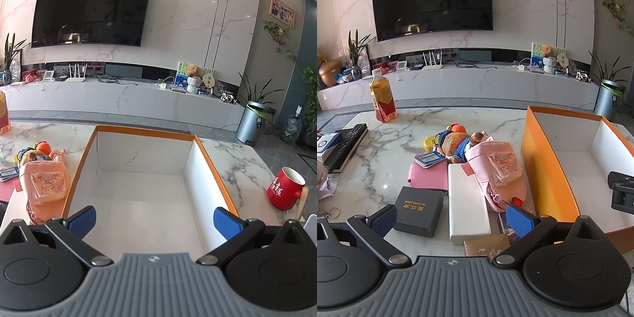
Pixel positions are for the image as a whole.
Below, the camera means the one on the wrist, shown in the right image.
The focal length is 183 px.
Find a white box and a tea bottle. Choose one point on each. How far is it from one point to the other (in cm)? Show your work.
White box: at (466, 207), depth ~ 27.4 cm
Tea bottle: at (382, 98), depth ~ 51.7 cm
Gap across the image ~ 36.2 cm
Depth gap = 51.7 - 27.4 = 24.3 cm
Straight-line distance = sqrt(gap across the image**2 + depth gap**2) = sqrt(36.2**2 + 24.3**2) = 43.6 cm
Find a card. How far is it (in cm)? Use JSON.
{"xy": [430, 158], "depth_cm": 37.2}
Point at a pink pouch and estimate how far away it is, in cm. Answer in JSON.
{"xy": [497, 174], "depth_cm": 27.2}
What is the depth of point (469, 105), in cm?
157.1
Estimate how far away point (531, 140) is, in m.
0.324
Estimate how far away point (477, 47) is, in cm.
157.1
